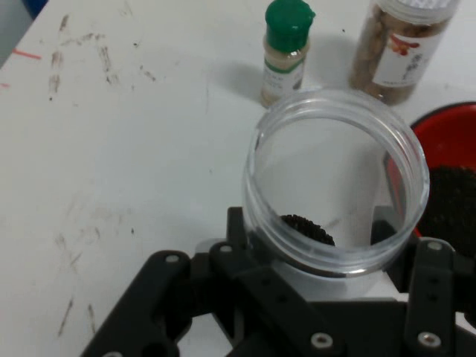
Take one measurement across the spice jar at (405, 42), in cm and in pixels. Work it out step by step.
Physical size: about 5.9 cm
Opposite edges: (365, 23), (432, 56)
Size in the image = sqrt((432 - 365)^2 + (56 - 23)^2) = 75 px
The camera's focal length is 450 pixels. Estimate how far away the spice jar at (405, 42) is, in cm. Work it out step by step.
Depth = focal length * physical size / size in the image = 450 * 5.9 / 75 = 35.4 cm
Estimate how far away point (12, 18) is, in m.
0.634
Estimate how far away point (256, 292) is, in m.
0.112
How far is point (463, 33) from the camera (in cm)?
45.6
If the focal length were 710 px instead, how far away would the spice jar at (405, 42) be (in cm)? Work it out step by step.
Depth = focal length * physical size / size in the image = 710 * 5.9 / 75 = 55.9 cm
